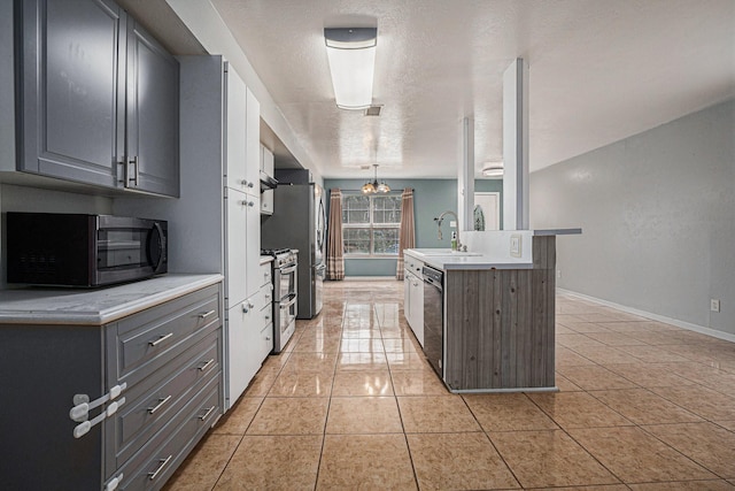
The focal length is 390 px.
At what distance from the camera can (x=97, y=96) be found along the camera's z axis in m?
1.45

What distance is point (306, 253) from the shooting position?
4543 mm

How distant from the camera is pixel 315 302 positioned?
4797 mm

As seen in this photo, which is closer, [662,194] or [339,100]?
[339,100]

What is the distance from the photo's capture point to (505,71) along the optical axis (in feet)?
10.0

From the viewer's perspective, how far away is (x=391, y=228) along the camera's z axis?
8922 mm

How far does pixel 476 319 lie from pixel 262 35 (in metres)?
2.33

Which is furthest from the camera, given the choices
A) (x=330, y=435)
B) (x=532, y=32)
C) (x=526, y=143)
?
(x=526, y=143)

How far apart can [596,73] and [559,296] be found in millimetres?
4408

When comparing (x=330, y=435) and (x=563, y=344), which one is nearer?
(x=330, y=435)

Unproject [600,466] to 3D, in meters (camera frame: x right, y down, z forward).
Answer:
(1.05, 1.00, 1.74)

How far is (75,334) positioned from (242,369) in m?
1.38

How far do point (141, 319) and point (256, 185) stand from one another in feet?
5.10

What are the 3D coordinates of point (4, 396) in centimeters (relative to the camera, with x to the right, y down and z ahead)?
(-104, 43, 110)

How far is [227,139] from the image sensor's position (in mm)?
2150

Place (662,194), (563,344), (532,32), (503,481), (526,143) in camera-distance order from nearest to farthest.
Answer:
(503,481), (532,32), (526,143), (563,344), (662,194)

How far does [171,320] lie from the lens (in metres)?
1.51

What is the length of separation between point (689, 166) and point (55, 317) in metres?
5.43

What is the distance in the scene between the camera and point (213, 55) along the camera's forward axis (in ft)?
6.98

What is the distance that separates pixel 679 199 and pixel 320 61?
4.15 m

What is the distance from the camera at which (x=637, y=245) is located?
16.1 feet

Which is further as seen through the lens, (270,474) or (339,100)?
(339,100)

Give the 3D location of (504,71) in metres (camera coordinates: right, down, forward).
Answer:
(1.10, -1.39, 3.09)
